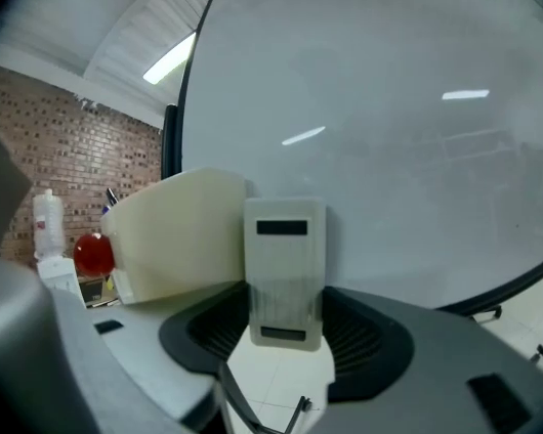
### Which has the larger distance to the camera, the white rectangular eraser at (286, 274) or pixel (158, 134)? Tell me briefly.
Pixel (158, 134) is more distant.

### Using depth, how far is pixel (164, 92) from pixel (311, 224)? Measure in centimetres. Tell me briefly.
294.5 centimetres

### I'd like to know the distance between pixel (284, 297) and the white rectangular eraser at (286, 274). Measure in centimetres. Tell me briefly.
Approximately 1.2 centimetres.

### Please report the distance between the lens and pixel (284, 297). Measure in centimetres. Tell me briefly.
7.2 centimetres or so.

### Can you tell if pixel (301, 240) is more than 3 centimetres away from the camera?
yes

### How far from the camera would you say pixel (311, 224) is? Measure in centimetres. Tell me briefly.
Maybe 6.6 centimetres.

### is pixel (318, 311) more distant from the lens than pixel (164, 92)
no

